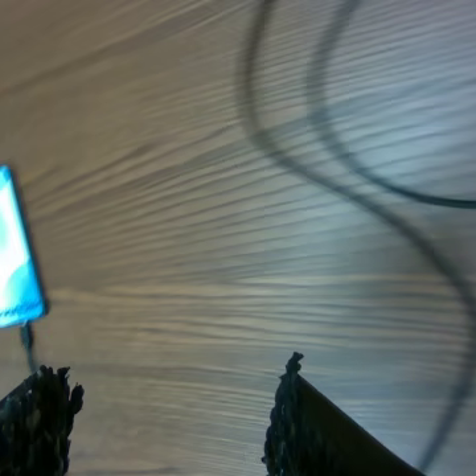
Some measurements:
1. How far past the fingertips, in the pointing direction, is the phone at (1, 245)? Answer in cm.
Approximately 32.4 centimetres.
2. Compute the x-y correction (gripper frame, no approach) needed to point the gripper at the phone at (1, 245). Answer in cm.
The gripper should go 18.1 centimetres left and 12.0 centimetres down.
